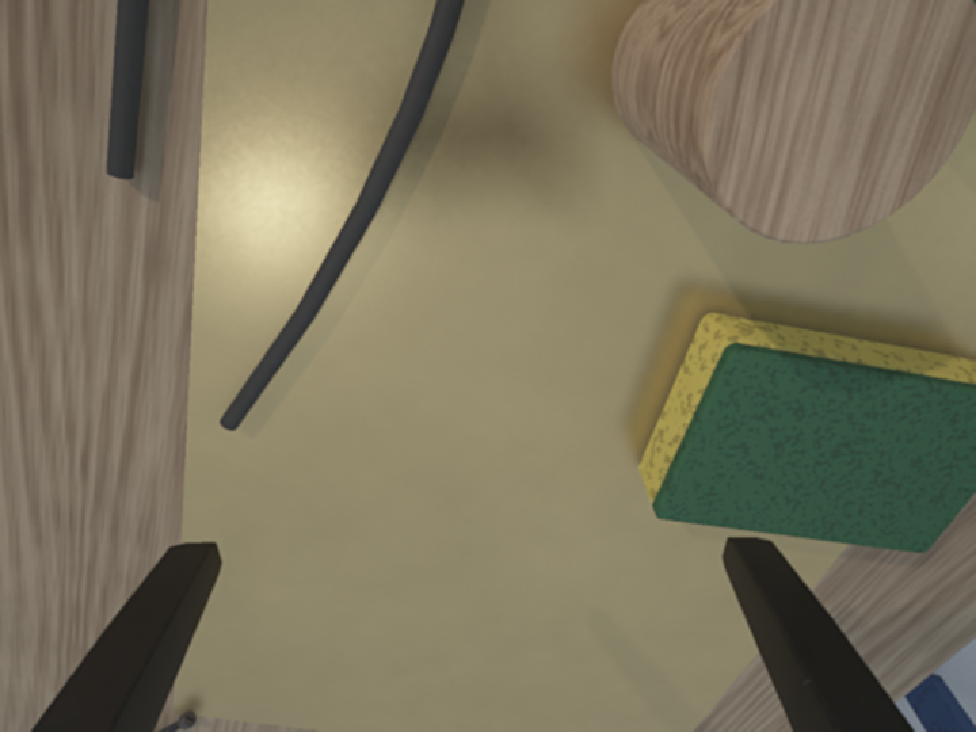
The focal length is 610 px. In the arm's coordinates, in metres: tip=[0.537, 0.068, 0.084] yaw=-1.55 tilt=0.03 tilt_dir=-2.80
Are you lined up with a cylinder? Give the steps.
Cylinder: pixel (800, 103)
Going straight down, the gripper lands at: (470, 297)
Offset right in the image ~ 0.050 m
Offset up in the image ~ 0.066 m
Image right, in the arm's axes = (cos(yaw), sin(yaw)) = (cos(-1.55), sin(-1.55)) = (0.021, -1.000)
Image up, in the arm's axes = (-sin(yaw), cos(yaw)) = (1.000, 0.021)
Move = offset right * image right + offset up * image up = 0.050 * (0.021, -1.000) + 0.066 * (1.000, 0.021) = (0.067, -0.049) m
New position = tip + move = (0.537, 0.068) + (0.067, -0.049) = (0.604, 0.019) m
Distance to move = sqrt(0.067**2 + (-0.049)**2) = 0.083 m
Lined up (within 0.02 m)? 0.083 >= 0.02, so no
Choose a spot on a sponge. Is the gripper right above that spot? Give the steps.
Sponge: pixel (815, 437)
Going straight down, the gripper lands at: (470, 297)
Offset right in the image ~ 0.106 m
Offset up in the image ~ -0.035 m
Image right, in the arm's axes = (cos(yaw), sin(yaw)) = (cos(-1.55), sin(-1.55)) = (0.021, -1.000)
Image up, in the arm's axes = (-sin(yaw), cos(yaw)) = (1.000, 0.021)
Move = offset right * image right + offset up * image up = 0.106 * (0.021, -1.000) + (-0.035) * (1.000, 0.021) = (-0.033, -0.107) m
New position = tip + move = (0.537, 0.068) + (-0.033, -0.107) = (0.504, -0.039) m
Distance to move = sqrt((-0.033)**2 + (-0.107)**2) = 0.112 m
Lined up (within 0.02 m)? 0.112 >= 0.02, so no
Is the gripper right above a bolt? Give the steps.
Bolt: pixel (182, 723)
Going straight down, the gripper lands at: (470, 297)
Offset right in the image ~ -0.140 m
Offset up in the image ~ -0.222 m
Image right, in the arm's axes = (cos(yaw), sin(yaw)) = (cos(-1.55), sin(-1.55)) = (0.021, -1.000)
Image up, in the arm's axes = (-sin(yaw), cos(yaw)) = (1.000, 0.021)
Move = offset right * image right + offset up * image up = -0.140 * (0.021, -1.000) + (-0.222) * (1.000, 0.021) = (-0.225, 0.135) m
New position = tip + move = (0.537, 0.068) + (-0.225, 0.135) = (0.312, 0.203) m
Distance to move = sqrt((-0.225)**2 + 0.135**2) = 0.262 m
Lined up (within 0.02 m)? 0.262 >= 0.02, so no
